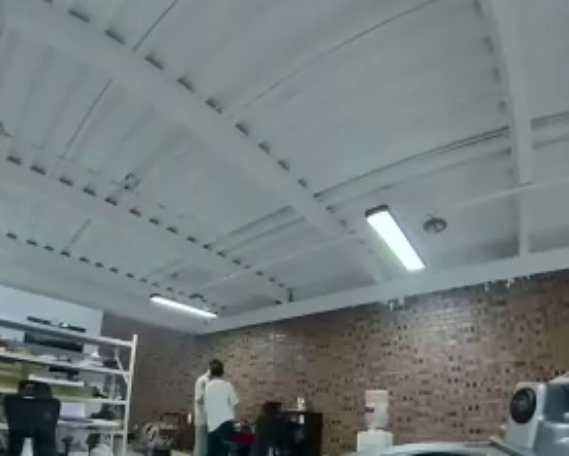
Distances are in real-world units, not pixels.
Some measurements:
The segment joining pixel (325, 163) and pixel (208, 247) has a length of 1.77 m.
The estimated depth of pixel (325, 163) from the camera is 2.59 m.
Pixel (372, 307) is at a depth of 3.82 m.
